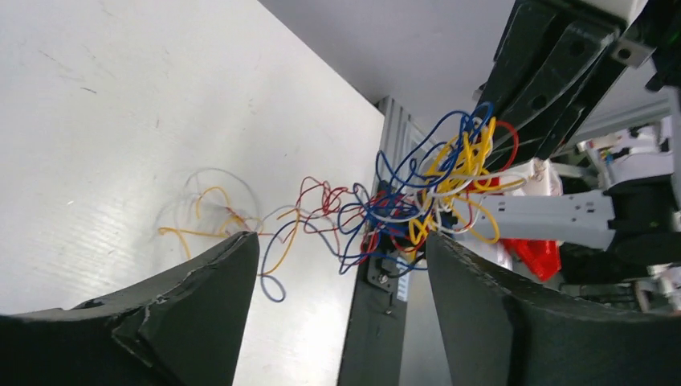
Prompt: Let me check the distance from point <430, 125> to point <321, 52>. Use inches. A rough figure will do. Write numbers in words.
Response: twelve inches

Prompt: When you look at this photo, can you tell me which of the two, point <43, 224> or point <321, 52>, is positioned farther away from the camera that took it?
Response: point <321, 52>

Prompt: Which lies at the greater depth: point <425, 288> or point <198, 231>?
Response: point <425, 288>

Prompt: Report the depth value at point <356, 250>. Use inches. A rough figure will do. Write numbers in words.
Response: twenty-two inches

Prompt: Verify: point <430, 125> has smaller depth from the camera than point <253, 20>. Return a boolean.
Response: false

